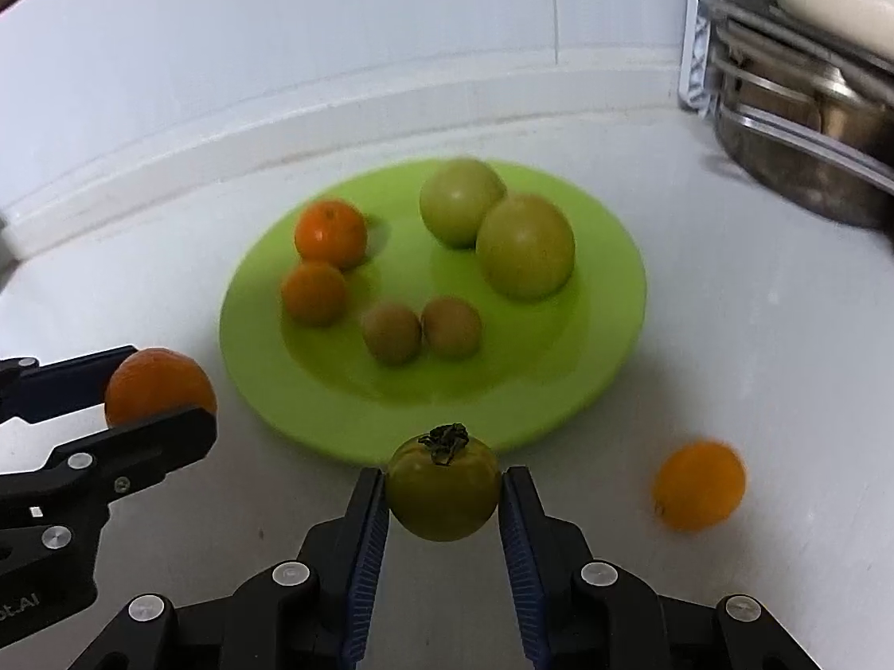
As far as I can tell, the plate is 22.7 cm from the camera.
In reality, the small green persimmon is 2.7 cm wide.
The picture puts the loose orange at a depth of 15.2 cm.
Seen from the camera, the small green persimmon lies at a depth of 10.3 cm.
